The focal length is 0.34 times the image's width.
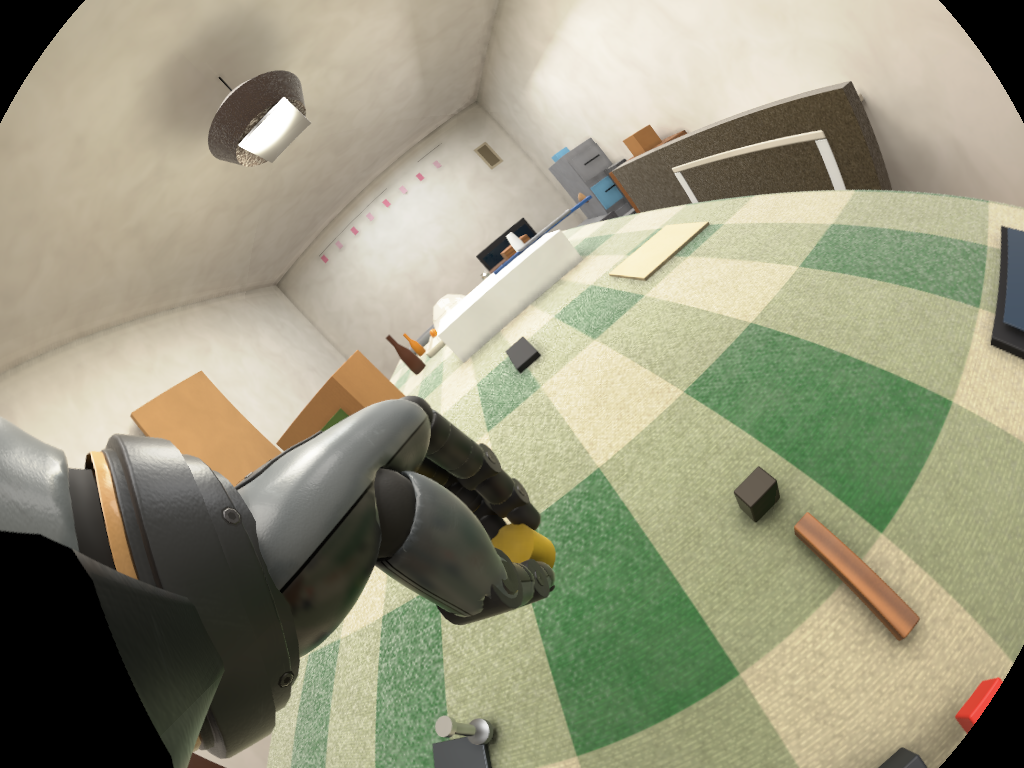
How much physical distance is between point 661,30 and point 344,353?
19.147ft

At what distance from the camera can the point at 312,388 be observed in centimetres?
393.4

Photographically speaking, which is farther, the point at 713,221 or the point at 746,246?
the point at 713,221

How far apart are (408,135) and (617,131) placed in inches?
117.49

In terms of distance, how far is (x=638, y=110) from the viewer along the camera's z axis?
218.8cm

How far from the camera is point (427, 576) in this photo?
0.08 m

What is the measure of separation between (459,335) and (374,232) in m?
4.54

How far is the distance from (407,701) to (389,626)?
0.532 ft

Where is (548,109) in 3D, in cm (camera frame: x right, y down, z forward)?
(43.3, -325.6, 319.4)

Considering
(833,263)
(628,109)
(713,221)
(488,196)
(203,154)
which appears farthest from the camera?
(488,196)

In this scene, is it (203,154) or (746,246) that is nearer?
(746,246)

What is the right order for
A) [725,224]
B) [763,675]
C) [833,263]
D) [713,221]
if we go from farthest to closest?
1. [713,221]
2. [725,224]
3. [833,263]
4. [763,675]

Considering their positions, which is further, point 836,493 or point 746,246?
point 746,246

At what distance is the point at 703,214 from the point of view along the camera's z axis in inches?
31.59

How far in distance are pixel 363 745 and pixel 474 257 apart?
553.8 cm

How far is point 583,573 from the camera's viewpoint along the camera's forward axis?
0.33 metres

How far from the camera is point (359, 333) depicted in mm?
5255

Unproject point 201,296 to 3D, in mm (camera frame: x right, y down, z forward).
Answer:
(-3517, -991, 2717)

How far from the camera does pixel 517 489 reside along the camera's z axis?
0.17 meters

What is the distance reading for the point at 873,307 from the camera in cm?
25.1

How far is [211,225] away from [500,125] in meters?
4.45

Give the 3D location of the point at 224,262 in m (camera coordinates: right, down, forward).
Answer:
(-3.149, -1.331, 2.706)

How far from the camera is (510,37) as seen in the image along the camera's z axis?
2.34 meters
